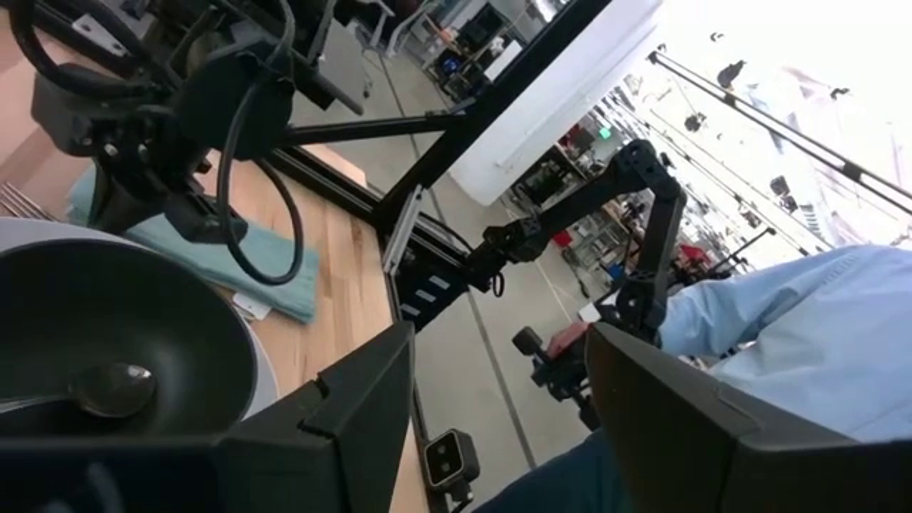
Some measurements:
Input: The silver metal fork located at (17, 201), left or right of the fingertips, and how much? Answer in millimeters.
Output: Left 349 mm
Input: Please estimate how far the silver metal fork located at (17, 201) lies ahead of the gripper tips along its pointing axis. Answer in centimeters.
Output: ~24.6 cm
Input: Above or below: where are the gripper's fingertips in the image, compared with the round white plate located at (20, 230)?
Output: Below
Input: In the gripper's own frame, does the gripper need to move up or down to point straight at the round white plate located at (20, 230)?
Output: Down
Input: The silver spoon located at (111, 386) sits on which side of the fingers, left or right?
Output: Left
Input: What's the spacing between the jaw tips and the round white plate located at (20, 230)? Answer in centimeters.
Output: ~38.2 cm
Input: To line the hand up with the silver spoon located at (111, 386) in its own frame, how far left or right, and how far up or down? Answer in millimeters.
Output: Left 246 mm, down 129 mm
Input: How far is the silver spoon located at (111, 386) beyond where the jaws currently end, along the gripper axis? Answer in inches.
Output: ~6.4 in
